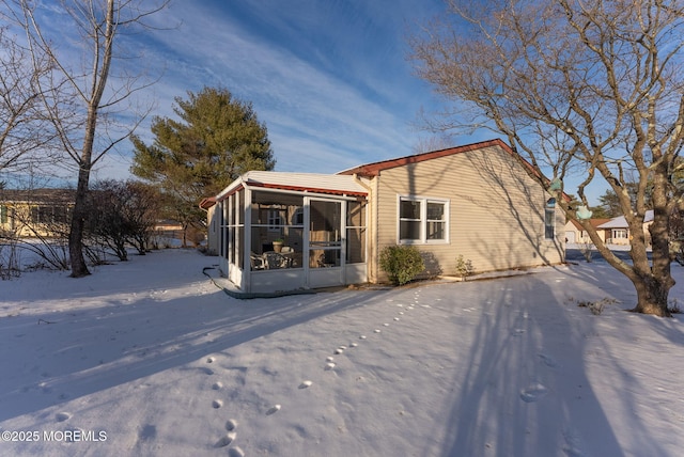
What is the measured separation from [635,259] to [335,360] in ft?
18.2

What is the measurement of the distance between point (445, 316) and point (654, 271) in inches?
142

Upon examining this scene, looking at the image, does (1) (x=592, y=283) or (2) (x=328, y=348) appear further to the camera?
(1) (x=592, y=283)

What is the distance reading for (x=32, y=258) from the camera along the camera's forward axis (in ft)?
34.1

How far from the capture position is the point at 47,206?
10.5m

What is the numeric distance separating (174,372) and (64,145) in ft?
24.6

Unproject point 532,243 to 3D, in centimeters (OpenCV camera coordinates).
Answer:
(729, 59, 1190)

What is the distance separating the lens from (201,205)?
54.1 ft

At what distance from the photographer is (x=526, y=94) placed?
571 cm

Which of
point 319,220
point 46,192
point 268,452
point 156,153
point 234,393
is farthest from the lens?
point 156,153

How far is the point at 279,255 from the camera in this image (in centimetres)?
732

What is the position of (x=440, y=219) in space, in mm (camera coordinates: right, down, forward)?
(2995, -275, 9438)

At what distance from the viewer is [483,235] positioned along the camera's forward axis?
10.4 meters

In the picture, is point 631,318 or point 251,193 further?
point 251,193

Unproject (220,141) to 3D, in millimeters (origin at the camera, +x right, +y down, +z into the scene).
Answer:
(-7527, -5405, 19328)

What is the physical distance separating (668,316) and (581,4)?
511cm

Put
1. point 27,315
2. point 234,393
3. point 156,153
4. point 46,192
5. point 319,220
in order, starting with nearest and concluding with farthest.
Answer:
point 234,393
point 27,315
point 319,220
point 46,192
point 156,153

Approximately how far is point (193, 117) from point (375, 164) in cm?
1682

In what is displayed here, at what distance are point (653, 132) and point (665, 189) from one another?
3.18ft

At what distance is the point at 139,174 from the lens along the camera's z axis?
64.1 feet

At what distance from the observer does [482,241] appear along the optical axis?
34.1ft

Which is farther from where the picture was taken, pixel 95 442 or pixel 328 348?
pixel 328 348

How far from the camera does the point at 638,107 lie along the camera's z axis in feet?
17.9
